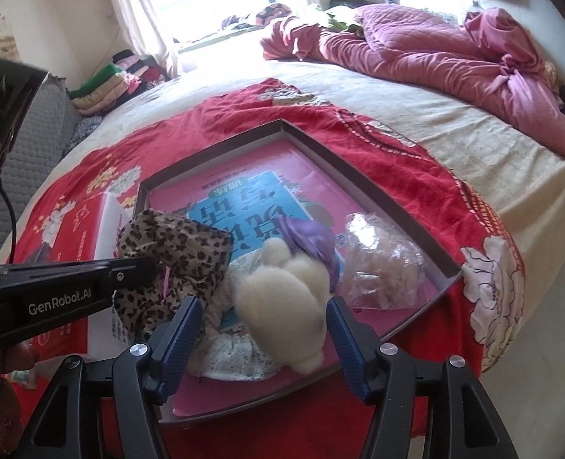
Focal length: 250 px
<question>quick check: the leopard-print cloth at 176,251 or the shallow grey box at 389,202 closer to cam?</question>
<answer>leopard-print cloth</answer>
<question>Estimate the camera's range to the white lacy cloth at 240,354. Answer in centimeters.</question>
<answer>14.0</answer>
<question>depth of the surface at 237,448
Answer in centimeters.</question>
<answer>11.2</answer>
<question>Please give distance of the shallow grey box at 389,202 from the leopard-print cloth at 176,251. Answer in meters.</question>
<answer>0.169</answer>
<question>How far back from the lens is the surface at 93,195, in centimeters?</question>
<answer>41.1</answer>
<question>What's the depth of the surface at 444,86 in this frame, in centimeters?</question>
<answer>39.7</answer>
